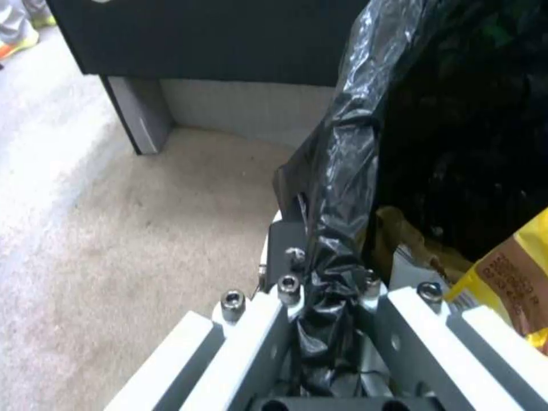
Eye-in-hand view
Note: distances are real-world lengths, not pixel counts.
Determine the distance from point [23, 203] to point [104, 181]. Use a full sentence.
A string stretched from point [23, 203] to point [104, 181] would measure 211 millimetres.
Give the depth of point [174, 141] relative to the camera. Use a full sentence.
From where the picture was taken, point [174, 141] is about 753 millimetres away.
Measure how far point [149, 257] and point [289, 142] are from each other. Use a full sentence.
Measured point to point, point [149, 257] and point [289, 142] are 357 millimetres apart.
